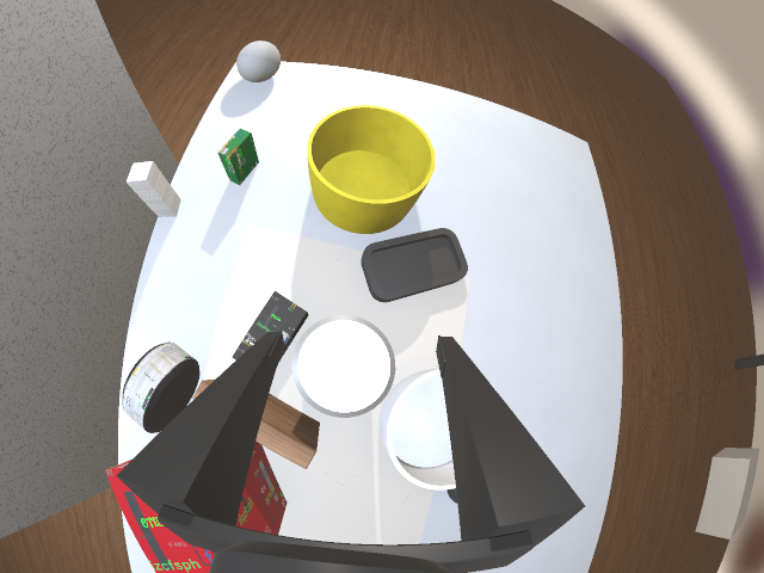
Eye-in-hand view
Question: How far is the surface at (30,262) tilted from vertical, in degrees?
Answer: About 0°.

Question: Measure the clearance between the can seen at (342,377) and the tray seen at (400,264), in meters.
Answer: About 0.047 m.

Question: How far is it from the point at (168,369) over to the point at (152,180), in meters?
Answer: About 0.187 m.

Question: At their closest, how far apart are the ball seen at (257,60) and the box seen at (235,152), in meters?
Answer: About 0.133 m.

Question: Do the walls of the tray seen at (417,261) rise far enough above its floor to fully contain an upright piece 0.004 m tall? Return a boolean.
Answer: True

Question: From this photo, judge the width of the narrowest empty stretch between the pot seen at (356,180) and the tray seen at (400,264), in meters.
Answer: About 0.015 m.

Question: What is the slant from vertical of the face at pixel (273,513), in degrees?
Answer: About 0°.

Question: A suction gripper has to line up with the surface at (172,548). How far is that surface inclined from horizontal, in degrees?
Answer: About 0°.

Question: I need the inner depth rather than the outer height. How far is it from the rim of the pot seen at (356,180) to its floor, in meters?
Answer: About 0.073 m.

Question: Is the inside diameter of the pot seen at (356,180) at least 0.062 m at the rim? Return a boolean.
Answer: True

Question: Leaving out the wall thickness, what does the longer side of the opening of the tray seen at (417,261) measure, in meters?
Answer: About 0.097 m.

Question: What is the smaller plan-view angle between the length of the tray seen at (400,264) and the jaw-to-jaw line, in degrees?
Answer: About 19°.

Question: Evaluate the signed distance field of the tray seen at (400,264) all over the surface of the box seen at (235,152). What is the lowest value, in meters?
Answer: About 0.171 m.

